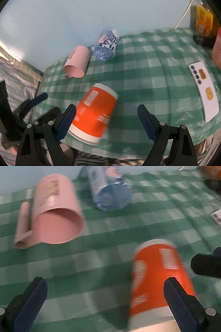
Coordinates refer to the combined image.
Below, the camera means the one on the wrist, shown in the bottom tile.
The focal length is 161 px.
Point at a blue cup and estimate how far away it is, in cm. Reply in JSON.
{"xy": [108, 186], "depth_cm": 24.8}
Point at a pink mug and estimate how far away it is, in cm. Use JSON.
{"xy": [56, 214], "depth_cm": 26.8}
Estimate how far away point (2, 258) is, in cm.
21.3
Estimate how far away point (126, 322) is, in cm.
18.2
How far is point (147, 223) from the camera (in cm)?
29.4
